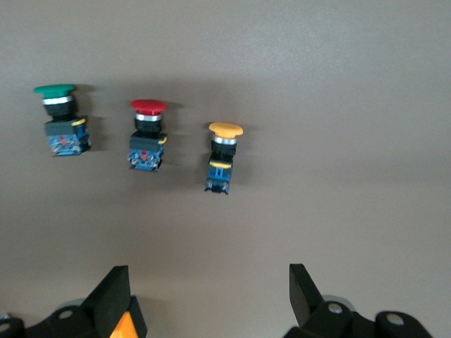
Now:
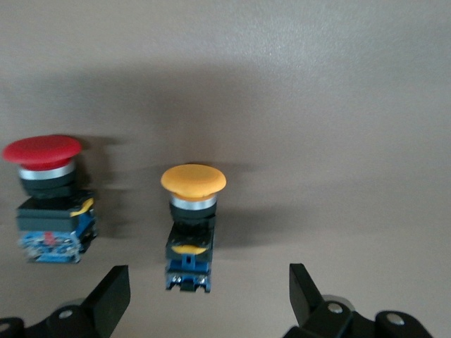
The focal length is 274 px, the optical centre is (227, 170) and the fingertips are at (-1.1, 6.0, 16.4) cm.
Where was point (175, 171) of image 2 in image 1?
[216, 123]
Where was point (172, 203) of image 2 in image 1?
[213, 139]
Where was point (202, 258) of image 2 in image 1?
[226, 172]
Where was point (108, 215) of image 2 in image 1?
[171, 150]
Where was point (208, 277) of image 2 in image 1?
[228, 186]
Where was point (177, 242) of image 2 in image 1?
[214, 161]
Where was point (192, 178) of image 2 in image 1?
[225, 126]
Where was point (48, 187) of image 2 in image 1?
[149, 125]
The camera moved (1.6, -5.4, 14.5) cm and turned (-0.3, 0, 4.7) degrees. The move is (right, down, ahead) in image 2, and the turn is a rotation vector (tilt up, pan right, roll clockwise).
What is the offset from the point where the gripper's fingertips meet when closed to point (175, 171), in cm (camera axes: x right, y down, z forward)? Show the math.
Same point in image 1: (216, 123)
Lens distortion: small
Corrected for the turn = (216, 123) rotated by (0.3, 0, -4.7) degrees = (212, 123)
Parallax in y = 123 - 171 = -48 px
Pixels from centre = 123 - 170 = -47 px
Depth = (focal length * move down - pixels from centre * move ahead) / parallax = (274 * (-5.4) - (-47) * 14.5) / (-48) = (-1479.6 - (-681.5)) / (-48) = -798.1 / (-48) = 16.6 cm
Right of the camera = (x - centre x) * depth / focal length = (175 - 227) * 16.6 / 274 = -3.2 cm
Down from the camera = (y - centre y) * depth / focal length = (171 - 170) * 16.6 / 274 = 0.1 cm
From the fingertips = (right, down, depth) - fingertips = (-3.2, 0.1, 16.6) - (-1.1, 6.0, 16.4) = (-2.1, -5.9, 0.2) cm
If I closed now, would that point be between the fingertips? no
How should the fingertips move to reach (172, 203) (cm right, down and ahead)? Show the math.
Same point in image 1: (213, 139)
Lens distortion: small
Corrected for the turn = (213, 139) rotated by (0.3, 0, -4.7) degrees = (210, 139)
Parallax in y = 139 - 203 = -64 px
Pixels from centre = 139 - 170 = -31 px
Depth = (focal length * move down - pixels from centre * move ahead) / parallax = (274 * (-5.4) - (-31) * 14.5) / (-64) = (-1479.6 - (-449.5)) / (-64) = -1030.1 / (-64) = 16.1 cm
Right of the camera = (x - centre x) * depth / focal length = (172 - 227) * 16.1 / 274 = -3.2 cm
Down from the camera = (y - centre y) * depth / focal length = (203 - 170) * 16.1 / 274 = 1.9 cm
From the fingertips = (right, down, depth) - fingertips = (-3.2, 1.9, 16.1) - (-1.1, 6.0, 16.4) = (-2.1, -4.1, -0.3) cm
If I closed now, would that point be between the fingertips? no
